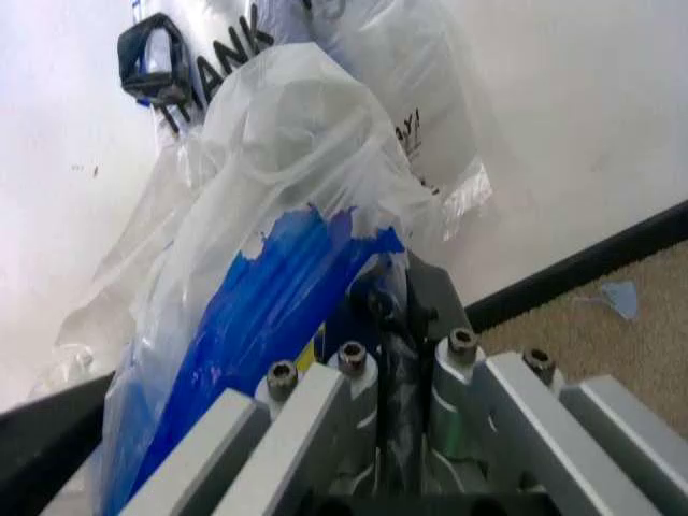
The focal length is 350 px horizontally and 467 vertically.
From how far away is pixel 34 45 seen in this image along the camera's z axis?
1.140 ft

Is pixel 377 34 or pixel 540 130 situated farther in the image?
pixel 540 130

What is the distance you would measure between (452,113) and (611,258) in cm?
32.4

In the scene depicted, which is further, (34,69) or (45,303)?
(45,303)

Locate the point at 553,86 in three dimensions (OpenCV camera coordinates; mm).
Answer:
(241, -149, 392)

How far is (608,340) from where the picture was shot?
0.47 m

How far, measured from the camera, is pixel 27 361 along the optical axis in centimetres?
57.2

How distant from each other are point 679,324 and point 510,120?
303 mm

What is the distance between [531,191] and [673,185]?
196mm

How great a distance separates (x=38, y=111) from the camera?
379mm

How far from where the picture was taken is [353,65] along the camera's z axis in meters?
0.34

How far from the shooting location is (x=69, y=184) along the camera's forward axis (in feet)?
1.39

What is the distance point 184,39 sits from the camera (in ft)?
1.05

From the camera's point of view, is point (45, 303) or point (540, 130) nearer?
point (540, 130)

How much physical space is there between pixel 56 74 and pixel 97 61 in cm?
4.7

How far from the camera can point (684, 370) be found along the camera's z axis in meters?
0.42

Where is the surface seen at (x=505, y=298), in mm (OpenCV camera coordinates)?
(256, 43, 539)

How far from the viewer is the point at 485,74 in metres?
0.38

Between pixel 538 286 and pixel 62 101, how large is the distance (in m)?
0.64

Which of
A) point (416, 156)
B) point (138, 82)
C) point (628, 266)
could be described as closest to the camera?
point (138, 82)

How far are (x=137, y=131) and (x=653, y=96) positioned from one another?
60.0 centimetres

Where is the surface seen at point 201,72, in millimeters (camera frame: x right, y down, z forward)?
(-132, -135, 329)

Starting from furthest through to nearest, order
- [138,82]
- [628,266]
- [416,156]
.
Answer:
[628,266] → [416,156] → [138,82]
